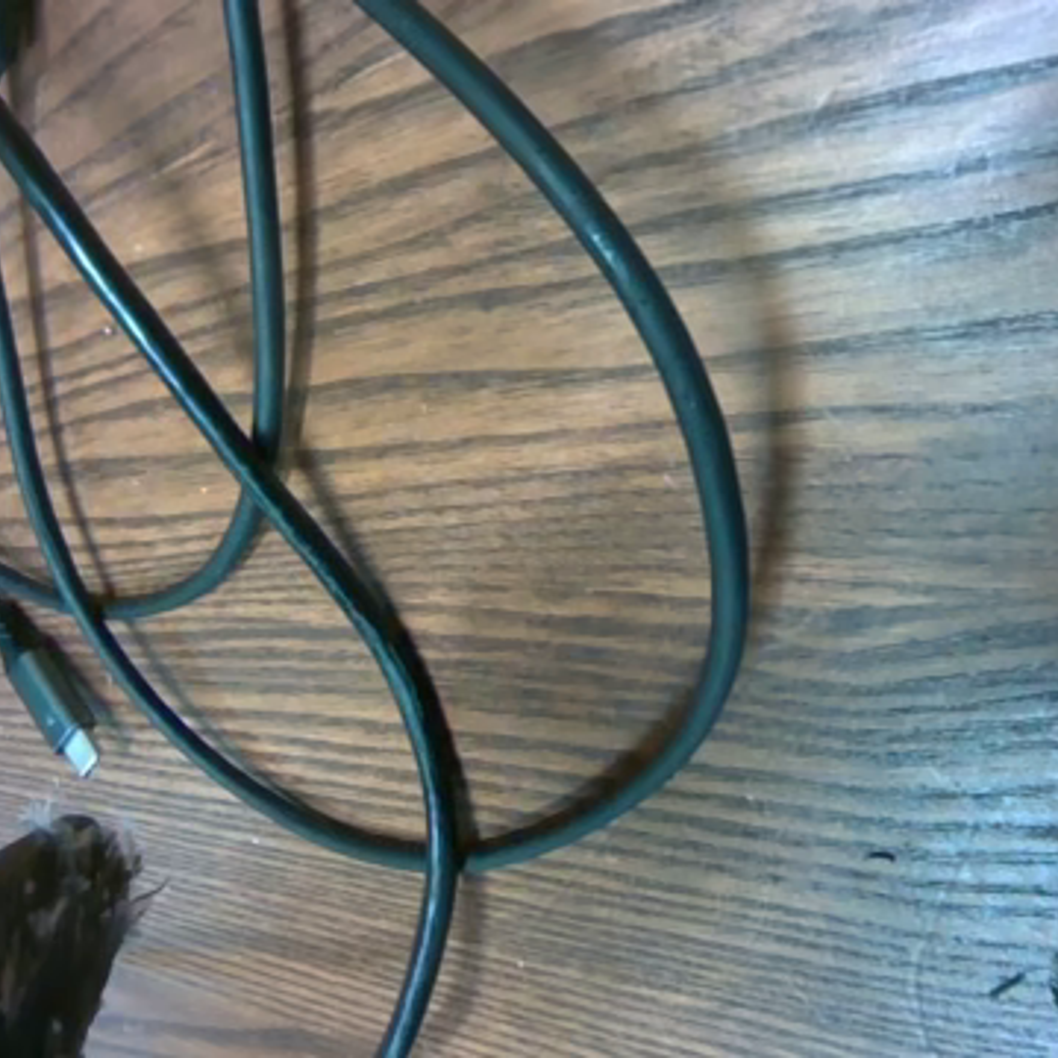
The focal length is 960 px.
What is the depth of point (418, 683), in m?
0.146
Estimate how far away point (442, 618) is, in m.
0.139
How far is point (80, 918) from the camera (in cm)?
8.5
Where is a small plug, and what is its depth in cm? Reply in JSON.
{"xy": [45, 686], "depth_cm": 19.6}
